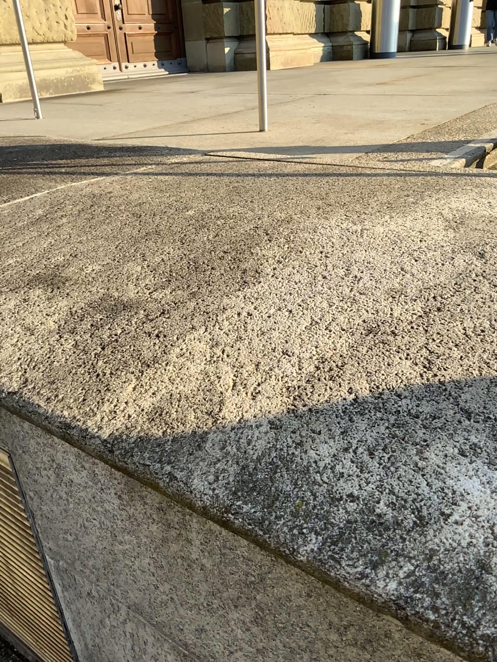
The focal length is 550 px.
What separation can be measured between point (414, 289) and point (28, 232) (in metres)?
0.84

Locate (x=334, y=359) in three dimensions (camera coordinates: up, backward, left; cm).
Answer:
(-4, -68, -11)

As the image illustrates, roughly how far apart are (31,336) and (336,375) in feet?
1.48

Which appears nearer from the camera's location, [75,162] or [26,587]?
[26,587]

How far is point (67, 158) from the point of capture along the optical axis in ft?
6.57

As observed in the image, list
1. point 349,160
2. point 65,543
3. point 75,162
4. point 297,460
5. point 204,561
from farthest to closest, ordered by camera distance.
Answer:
point 75,162, point 349,160, point 65,543, point 204,561, point 297,460

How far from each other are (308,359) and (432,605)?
33cm

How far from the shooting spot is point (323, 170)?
1.61 meters

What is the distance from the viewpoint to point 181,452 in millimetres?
560

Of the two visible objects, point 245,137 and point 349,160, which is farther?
point 245,137

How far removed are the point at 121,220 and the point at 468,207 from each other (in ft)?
2.54

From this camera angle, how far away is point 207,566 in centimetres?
79

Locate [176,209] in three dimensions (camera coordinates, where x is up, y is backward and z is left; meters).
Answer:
(0.27, -1.30, 0.17)

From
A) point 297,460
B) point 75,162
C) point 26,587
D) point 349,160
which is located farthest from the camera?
point 75,162

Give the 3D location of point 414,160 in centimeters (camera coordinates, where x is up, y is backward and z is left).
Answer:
(52, -175, -53)

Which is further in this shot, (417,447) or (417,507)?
(417,447)

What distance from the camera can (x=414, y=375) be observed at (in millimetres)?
637

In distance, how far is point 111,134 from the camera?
2.58 meters

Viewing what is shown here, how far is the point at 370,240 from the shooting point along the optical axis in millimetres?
1039

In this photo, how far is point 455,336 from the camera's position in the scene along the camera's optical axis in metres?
0.71

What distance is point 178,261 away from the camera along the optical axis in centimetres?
101

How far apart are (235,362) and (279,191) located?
2.64ft

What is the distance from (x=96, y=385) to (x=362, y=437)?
0.33 meters
